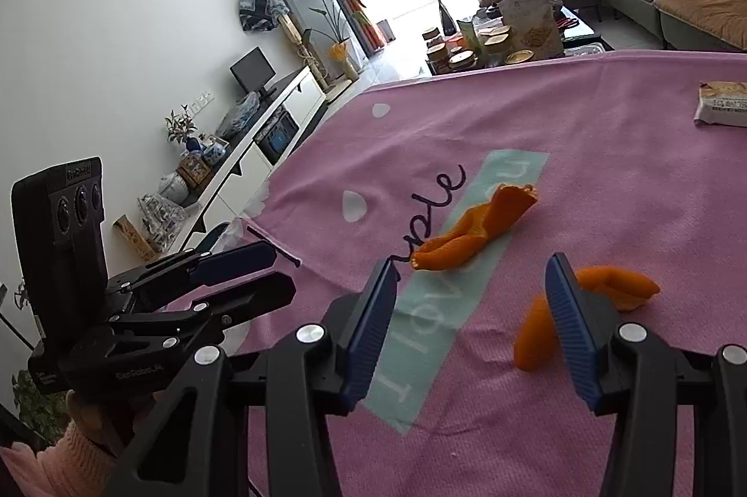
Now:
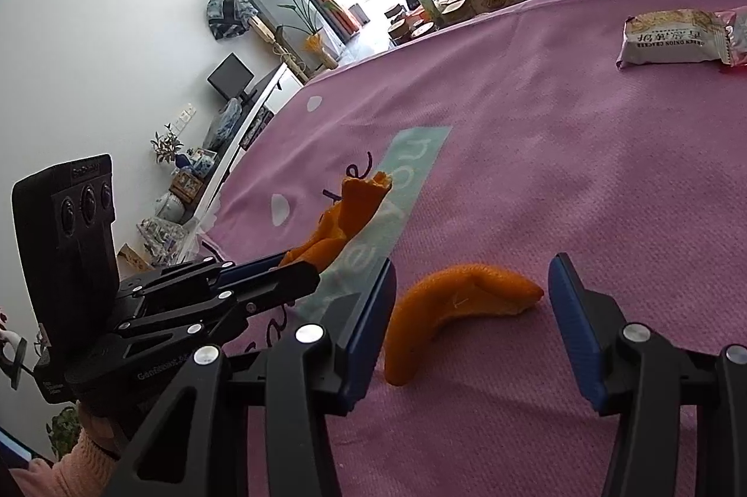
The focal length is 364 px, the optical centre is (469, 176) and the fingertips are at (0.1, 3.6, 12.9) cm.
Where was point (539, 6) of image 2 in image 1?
[621, 59]
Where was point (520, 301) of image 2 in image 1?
[639, 298]
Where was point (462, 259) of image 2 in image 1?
[578, 265]
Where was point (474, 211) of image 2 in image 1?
[584, 226]
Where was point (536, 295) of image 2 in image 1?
[650, 294]
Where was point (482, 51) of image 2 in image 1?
[570, 90]
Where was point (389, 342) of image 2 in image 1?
[521, 332]
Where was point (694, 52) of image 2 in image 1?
out of view
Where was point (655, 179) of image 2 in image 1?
[729, 213]
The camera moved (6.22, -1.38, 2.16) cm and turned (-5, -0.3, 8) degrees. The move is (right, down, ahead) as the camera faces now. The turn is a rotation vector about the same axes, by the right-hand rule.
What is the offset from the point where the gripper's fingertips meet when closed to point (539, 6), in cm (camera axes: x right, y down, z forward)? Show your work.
Match in image 1: (621, 59)
Lens distortion: too large to triangulate
Estimated depth ≈ 25.2 cm
Right of the camera ≈ 5.3 cm
Down from the camera ≈ -13.0 cm
From the fingertips = (right, down, depth) - fingertips = (5.3, -13.0, 25.2) - (0.1, 3.6, 12.9) = (5.2, -16.6, 12.3) cm
Would the fingertips close on that exact spot? no
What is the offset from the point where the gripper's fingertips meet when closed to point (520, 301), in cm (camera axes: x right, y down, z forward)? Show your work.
Match in image 1: (639, 298)
Lens distortion: too large to triangulate
Estimated depth ≈ 11.6 cm
Right of the camera ≈ 1.7 cm
Down from the camera ≈ 4.2 cm
From the fingertips = (right, down, depth) - fingertips = (1.7, 4.2, 11.6) - (0.1, 3.6, 12.9) = (1.6, 0.6, -1.3) cm
Would the fingertips close on that exact spot? yes
